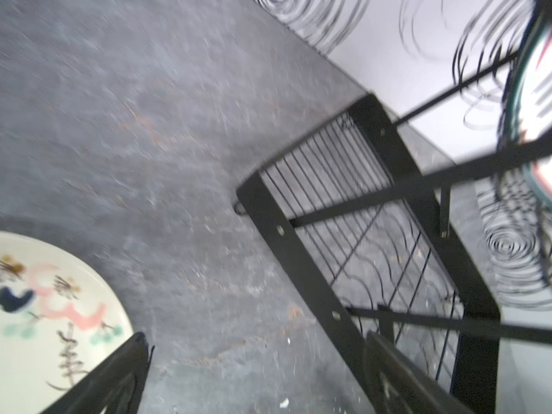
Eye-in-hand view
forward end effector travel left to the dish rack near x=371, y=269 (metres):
0.207
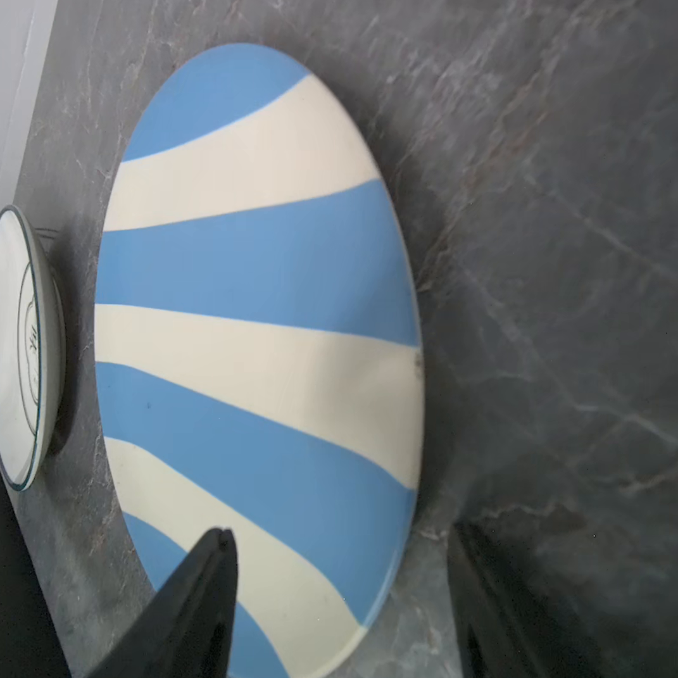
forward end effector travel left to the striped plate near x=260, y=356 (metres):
0.050
